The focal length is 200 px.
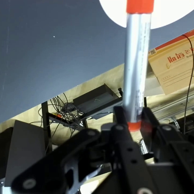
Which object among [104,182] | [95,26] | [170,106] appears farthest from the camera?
[170,106]

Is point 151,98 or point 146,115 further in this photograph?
point 151,98

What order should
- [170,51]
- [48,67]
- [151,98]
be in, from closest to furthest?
[48,67]
[170,51]
[151,98]

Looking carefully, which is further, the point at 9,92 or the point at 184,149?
the point at 9,92

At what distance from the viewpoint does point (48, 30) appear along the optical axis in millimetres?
269

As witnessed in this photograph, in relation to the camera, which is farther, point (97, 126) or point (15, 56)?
point (97, 126)

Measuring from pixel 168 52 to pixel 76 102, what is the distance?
2.975ft

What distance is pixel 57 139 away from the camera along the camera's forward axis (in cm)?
251.9

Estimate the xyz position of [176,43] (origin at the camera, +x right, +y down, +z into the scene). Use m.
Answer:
(0.512, -0.343, 1.282)

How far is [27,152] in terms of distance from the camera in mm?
1968

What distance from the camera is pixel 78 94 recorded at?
182.7 centimetres

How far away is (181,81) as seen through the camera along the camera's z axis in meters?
1.23

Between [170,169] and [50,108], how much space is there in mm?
1819

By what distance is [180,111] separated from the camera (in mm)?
2694

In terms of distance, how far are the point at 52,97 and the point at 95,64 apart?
122 mm

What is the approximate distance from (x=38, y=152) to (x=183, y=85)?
1565 mm

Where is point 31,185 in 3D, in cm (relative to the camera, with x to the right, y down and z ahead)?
(-2.7, 3.6, 8.1)

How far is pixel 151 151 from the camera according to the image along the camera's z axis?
0.14m

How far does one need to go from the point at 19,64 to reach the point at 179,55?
1.17 metres

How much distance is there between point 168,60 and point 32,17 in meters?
1.18

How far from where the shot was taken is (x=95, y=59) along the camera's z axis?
0.34 metres

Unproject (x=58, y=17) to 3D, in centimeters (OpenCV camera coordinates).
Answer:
(-5.0, -10.3, 25.5)

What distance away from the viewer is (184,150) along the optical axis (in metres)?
0.10
